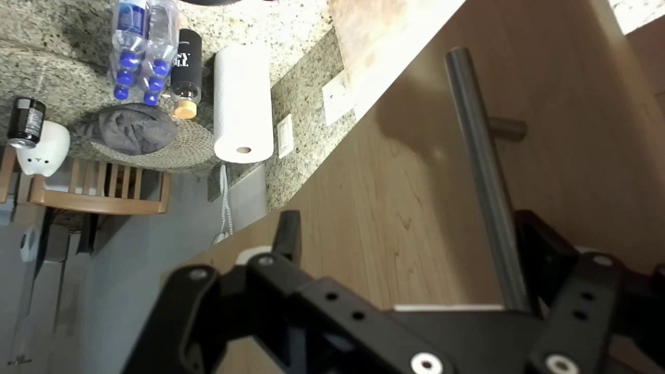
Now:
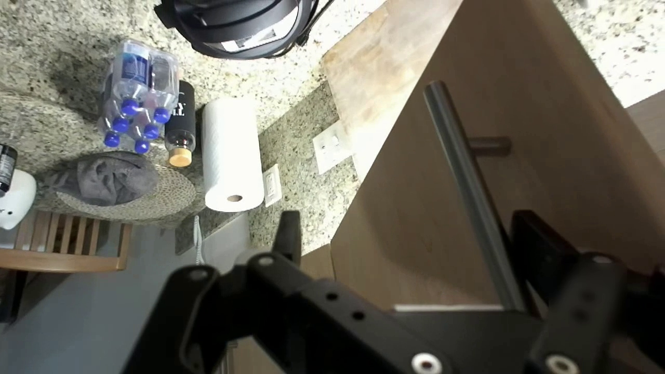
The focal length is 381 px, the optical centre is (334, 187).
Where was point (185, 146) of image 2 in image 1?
[189, 98]
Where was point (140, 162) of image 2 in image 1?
[155, 113]
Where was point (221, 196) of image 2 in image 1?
[229, 148]
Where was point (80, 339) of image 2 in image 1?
[140, 272]
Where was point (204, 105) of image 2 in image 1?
[215, 54]
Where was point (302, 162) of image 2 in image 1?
[312, 113]
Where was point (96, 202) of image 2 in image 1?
[125, 152]
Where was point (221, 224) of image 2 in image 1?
[243, 173]
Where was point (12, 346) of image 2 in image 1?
[94, 273]
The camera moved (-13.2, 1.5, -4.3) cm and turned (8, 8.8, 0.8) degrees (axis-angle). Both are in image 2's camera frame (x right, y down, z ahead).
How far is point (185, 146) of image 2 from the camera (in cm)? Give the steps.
In image 1: (189, 98)
Lens distortion: small
Corrected for the turn = (189, 98) rotated by (-8, -8.8, -0.8) degrees = (121, 151)
Disparity in x = 121 - 185 = -64 px
Pixels from centre = 121 - 334 = -213 px
Depth = (focal length * move right - pixels from centre * move ahead) / disparity = (381 * (-13.2) - (-213) * (-4.3)) / (-64) = (-5029.2 - 915.9) / (-64) = -5945.1 / (-64) = 92.9 cm
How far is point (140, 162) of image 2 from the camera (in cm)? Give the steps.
In image 1: (155, 113)
Lens distortion: small
Corrected for the turn = (155, 113) rotated by (-8, -8.8, -0.8) degrees = (81, 166)
Disparity in x = 81 - 140 = -59 px
Pixels from centre = 81 - 334 = -253 px
Depth = (focal length * move right - pixels from centre * move ahead) / disparity = (381 * (-13.2) - (-253) * (-4.3)) / (-59) = (-5029.2 - 1087.9) / (-59) = -6117.1 / (-59) = 103.7 cm
